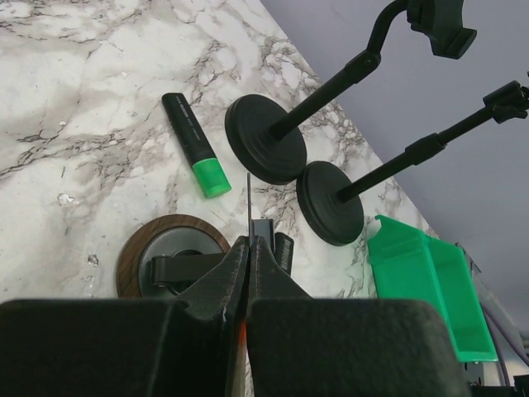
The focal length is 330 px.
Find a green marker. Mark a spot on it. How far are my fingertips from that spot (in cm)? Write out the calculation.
Where the fingertips would meet: pixel (252, 243), depth: about 14.9 cm
Green marker: pixel (201, 156), depth: about 28.8 cm
Ahead = object depth - fingertip depth = 28.8 - 14.9 = 13.9 cm
Right of the fingertips: about -5.2 cm
Down from the fingertips: about -6.0 cm
Straight-line distance = sqrt(ahead^2 + right^2 + down^2) = sqrt(13.9^2 + (-5.2)^2 + (-6.0)^2) = 16.0 cm
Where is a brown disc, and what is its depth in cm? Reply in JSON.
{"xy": [127, 283], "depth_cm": 21.7}
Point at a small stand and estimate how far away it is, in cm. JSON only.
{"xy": [327, 196], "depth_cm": 39.0}
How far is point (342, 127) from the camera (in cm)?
52.8
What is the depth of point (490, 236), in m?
0.610
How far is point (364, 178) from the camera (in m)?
0.372
